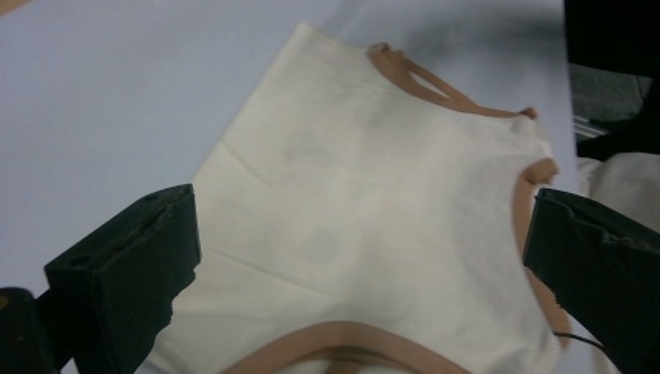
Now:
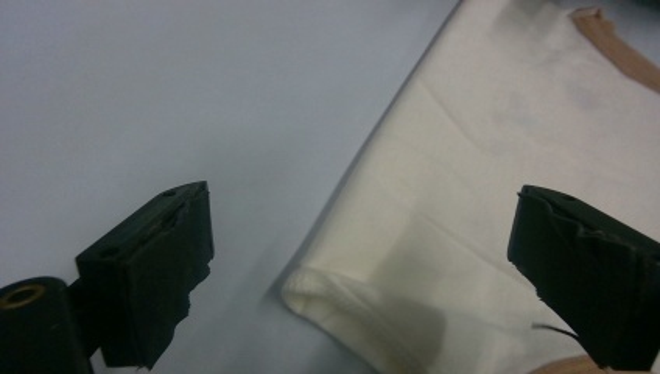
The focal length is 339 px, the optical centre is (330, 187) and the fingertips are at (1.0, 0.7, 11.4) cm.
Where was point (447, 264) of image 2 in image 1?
[226, 280]
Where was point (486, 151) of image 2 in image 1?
[272, 185]
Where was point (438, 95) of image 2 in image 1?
[234, 149]
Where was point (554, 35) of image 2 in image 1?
[352, 71]
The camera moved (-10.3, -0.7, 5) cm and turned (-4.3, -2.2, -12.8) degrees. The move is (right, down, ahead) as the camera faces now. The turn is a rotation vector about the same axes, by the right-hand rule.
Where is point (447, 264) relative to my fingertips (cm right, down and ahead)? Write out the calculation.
In image 1: (226, 280)
Lens distortion: small
Without the rotation = (226, 280) rotated by (4.3, 2.2, 12.8) degrees = (227, 229)
Disparity in x = 227 - 447 = -220 px
Pixels from centre = 227 - 330 = -103 px
Depth = (focal length · move right - pixels from centre · move ahead) / disparity = (339 · (-10.3) - (-103) · 5) / (-220) = (-3491.7 - (-515)) / (-220) = -2976.7 / (-220) = 13.5 cm
Right of the camera = (x - centre x) · depth / focal length = (447 - 330) · 13.5 / 339 = 4.7 cm
Down from the camera = (y - centre y) · depth / focal length = (264 - 187) · 13.5 / 339 = 3.1 cm
From the fingertips = (right, down, depth) - fingertips = (4.7, 3.1, 13.5) - (1.0, 0.7, 11.4) = (3.7, 2.4, 2.1) cm
Would the fingertips close on that exact spot? no
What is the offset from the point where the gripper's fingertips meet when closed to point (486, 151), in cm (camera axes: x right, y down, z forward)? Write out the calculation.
In image 1: (272, 185)
Lens distortion: small
Without the rotation = (272, 185) rotated by (4.3, 2.2, 12.8) degrees = (290, 148)
Disparity in x = 290 - 486 = -196 px
Pixels from centre = 290 - 330 = -40 px
Depth = (focal length · move right - pixels from centre · move ahead) / disparity = (339 · (-10.3) - (-40) · 5) / (-196) = (-3491.7 - (-200)) / (-196) = -3291.7 / (-196) = 16.8 cm
Right of the camera = (x - centre x) · depth / focal length = (486 - 330) · 16.8 / 339 = 7.7 cm
Down from the camera = (y - centre y) · depth / focal length = (151 - 187) · 16.8 / 339 = -1.8 cm
From the fingertips = (right, down, depth) - fingertips = (7.7, -1.8, 16.8) - (1.0, 0.7, 11.4) = (6.7, -2.5, 5.4) cm
Would the fingertips close on that exact spot? no
